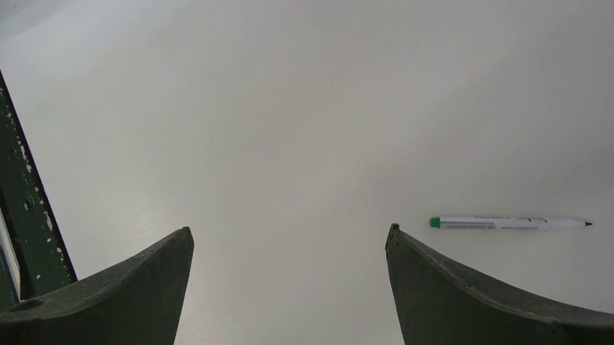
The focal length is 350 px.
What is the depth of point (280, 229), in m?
0.344
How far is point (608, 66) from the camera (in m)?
0.339
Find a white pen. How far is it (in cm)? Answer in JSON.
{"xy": [447, 221], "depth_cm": 32.0}
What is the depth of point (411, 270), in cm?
12.0
